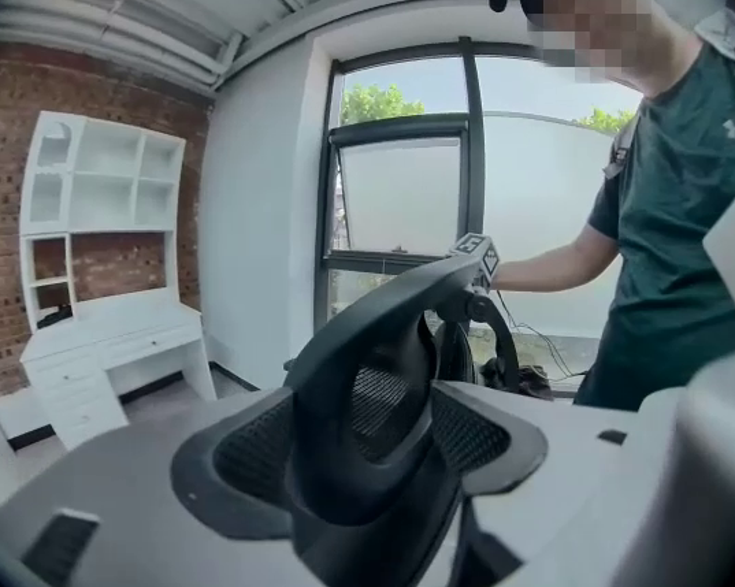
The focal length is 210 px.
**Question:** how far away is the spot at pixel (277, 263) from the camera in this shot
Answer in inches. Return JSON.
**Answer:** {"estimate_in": 44.2}

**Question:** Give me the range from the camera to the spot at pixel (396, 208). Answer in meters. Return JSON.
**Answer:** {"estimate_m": 1.254}

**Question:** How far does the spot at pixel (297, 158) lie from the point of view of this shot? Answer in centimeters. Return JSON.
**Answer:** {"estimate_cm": 98.0}

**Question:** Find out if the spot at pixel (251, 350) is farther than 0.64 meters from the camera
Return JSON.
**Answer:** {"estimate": true}

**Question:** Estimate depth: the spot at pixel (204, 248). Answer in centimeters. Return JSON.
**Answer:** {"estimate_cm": 142.8}

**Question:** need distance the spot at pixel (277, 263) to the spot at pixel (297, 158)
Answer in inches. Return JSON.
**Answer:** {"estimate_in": 24.2}

